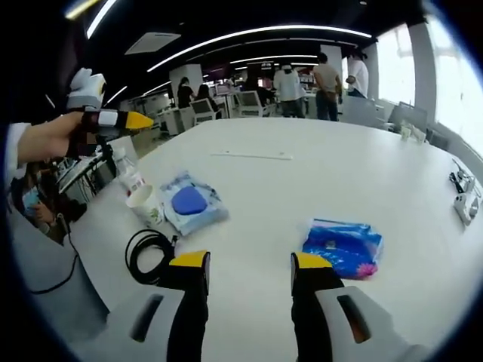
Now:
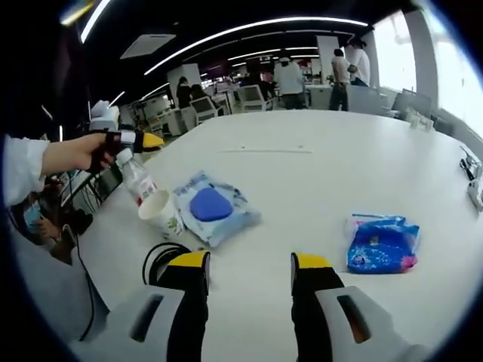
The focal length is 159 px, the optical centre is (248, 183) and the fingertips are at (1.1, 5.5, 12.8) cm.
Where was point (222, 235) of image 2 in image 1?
[193, 226]
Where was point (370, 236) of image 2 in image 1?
[326, 240]
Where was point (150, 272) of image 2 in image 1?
[131, 254]
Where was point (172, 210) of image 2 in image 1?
[154, 202]
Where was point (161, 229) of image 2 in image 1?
[144, 218]
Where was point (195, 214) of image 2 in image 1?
[175, 208]
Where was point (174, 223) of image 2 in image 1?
[156, 214]
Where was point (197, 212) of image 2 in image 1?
[177, 206]
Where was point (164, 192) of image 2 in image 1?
[150, 186]
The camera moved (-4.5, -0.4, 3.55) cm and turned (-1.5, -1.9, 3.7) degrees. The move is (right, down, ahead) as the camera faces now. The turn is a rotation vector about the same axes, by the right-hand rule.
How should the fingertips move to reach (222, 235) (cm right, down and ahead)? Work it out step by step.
Same point in image 1: (193, 226)
Lens distortion: too large to triangulate
Depth by eye ≈ 25.4 cm
Right of the camera ≈ -4.4 cm
Down from the camera ≈ 8.8 cm
From the fingertips = (right, down, depth) - fingertips = (-4.4, 8.8, 25.4) - (1.1, 5.5, 12.8) = (-5.5, 3.3, 12.6) cm
Would the fingertips close on that exact spot? no
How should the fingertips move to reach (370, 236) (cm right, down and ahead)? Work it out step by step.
Same point in image 1: (326, 240)
Lens distortion: too large to triangulate
Depth by eye ≈ 17.4 cm
Right of the camera ≈ 18.1 cm
Down from the camera ≈ 7.9 cm
From the fingertips = (right, down, depth) - fingertips = (18.1, 7.9, 17.4) - (1.1, 5.5, 12.8) = (17.0, 2.4, 4.6) cm
Would the fingertips close on that exact spot? no
